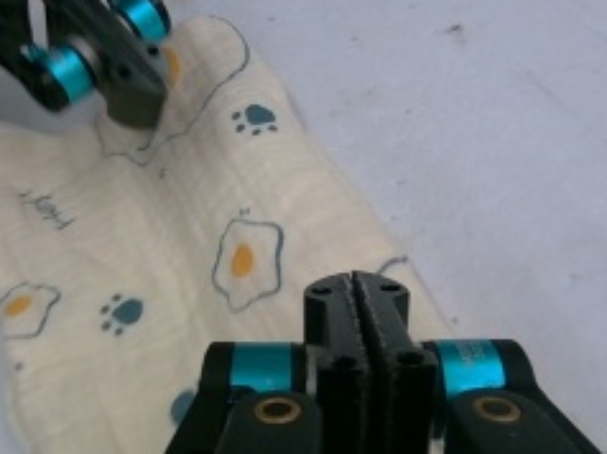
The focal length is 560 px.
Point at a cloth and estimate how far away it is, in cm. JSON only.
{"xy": [159, 235], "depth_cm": 20.9}
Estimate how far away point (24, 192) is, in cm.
23.7
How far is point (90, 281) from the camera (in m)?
0.204
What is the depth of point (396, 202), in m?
0.193
